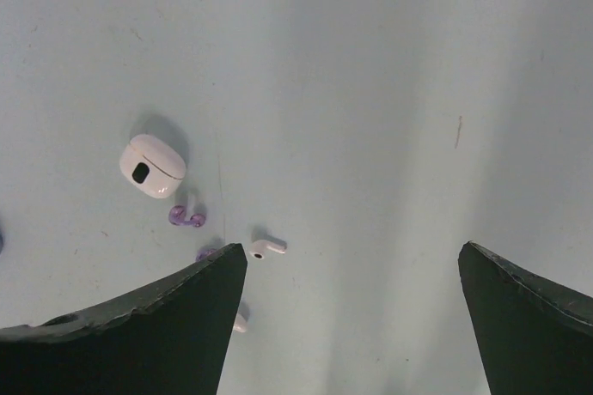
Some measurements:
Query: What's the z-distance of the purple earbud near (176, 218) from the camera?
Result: 32.9 centimeters
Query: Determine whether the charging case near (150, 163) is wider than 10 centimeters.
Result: no
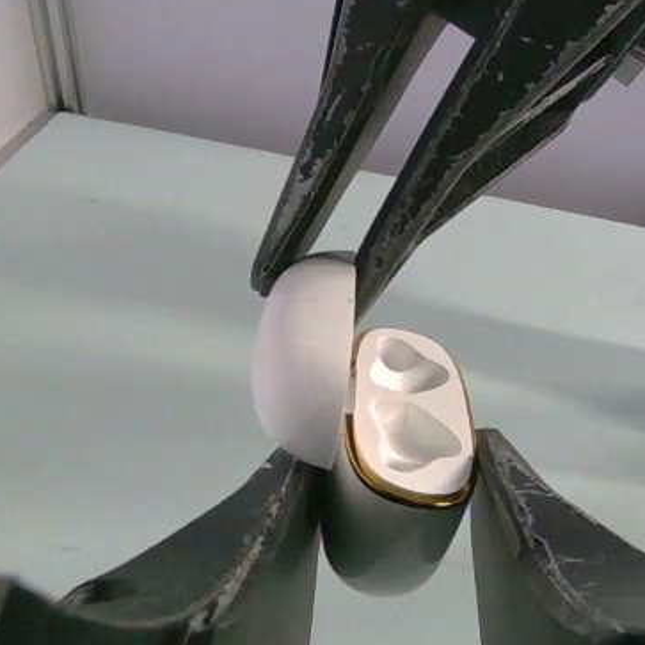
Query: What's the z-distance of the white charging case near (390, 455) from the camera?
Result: 12.3 centimeters
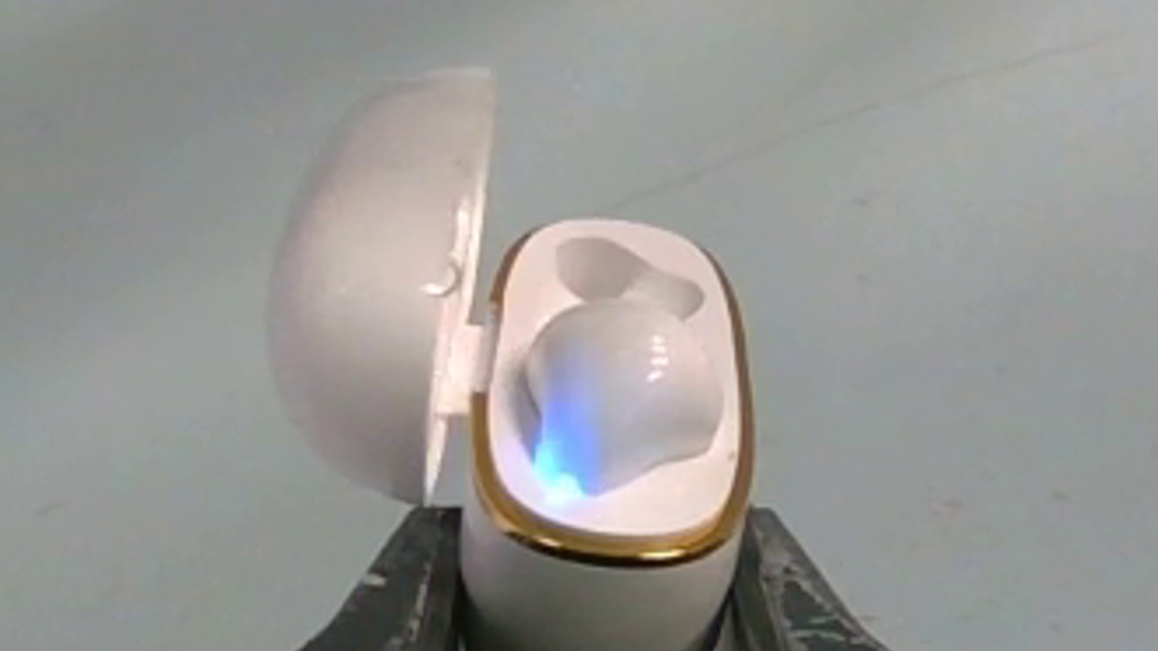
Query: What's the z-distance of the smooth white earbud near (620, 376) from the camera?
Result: 11.7 centimeters
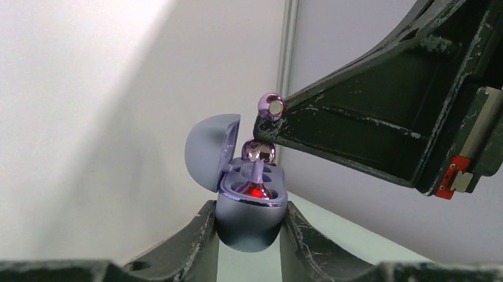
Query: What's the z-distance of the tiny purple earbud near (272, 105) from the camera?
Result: 14.6 centimeters
